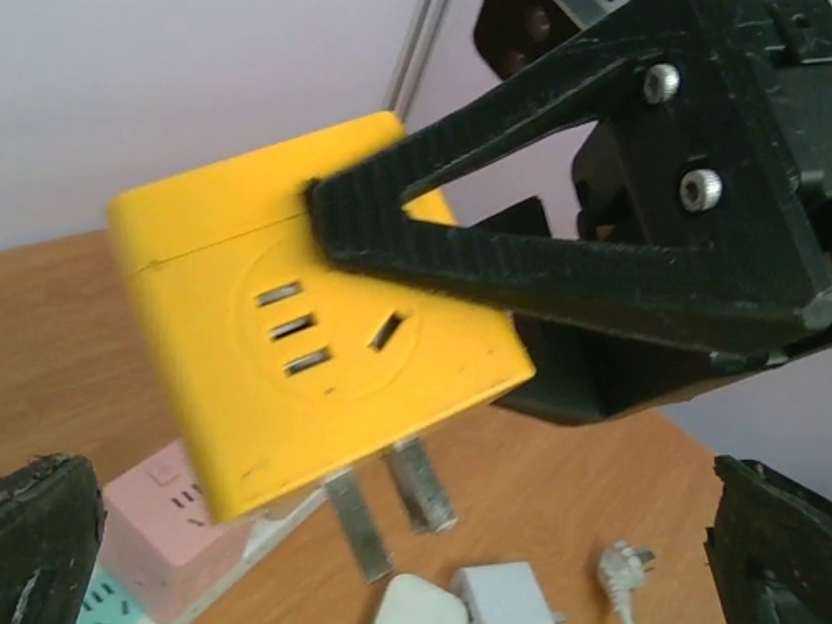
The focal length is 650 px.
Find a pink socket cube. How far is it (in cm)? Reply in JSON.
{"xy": [163, 548], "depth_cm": 30.8}
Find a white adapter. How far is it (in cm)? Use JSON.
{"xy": [422, 623], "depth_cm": 39.5}
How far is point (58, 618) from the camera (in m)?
0.085
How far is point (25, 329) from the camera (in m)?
0.501
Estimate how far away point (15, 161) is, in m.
0.526
